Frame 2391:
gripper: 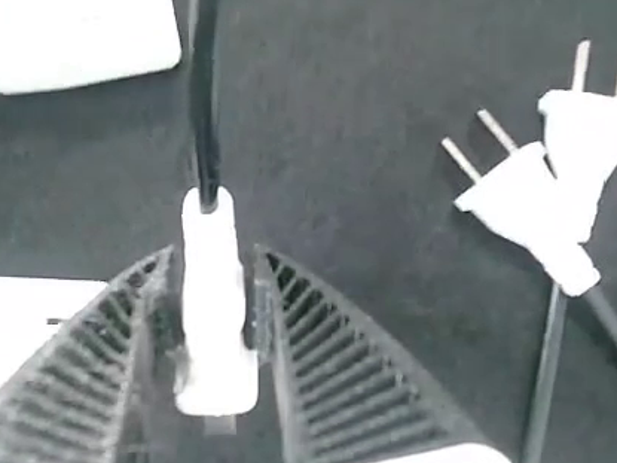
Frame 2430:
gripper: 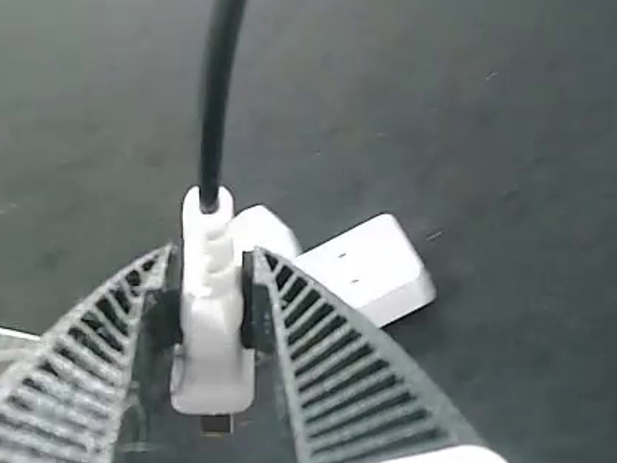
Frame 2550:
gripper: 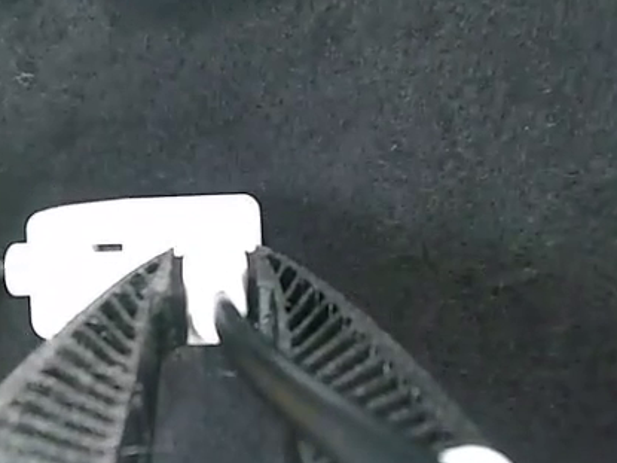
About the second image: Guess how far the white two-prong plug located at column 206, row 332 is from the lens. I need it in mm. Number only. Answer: 124
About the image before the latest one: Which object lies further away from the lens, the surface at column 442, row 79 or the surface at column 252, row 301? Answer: surface at column 442, row 79
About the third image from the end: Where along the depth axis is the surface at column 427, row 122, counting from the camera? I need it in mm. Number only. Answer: 186
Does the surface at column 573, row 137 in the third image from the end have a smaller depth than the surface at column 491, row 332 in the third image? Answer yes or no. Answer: No
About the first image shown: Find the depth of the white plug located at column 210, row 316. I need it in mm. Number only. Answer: 125
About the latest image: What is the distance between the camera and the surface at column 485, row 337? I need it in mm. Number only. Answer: 159
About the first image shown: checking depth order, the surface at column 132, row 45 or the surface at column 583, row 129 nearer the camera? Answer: surface at column 132, row 45
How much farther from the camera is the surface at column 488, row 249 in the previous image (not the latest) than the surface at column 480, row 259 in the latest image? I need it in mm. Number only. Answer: 90
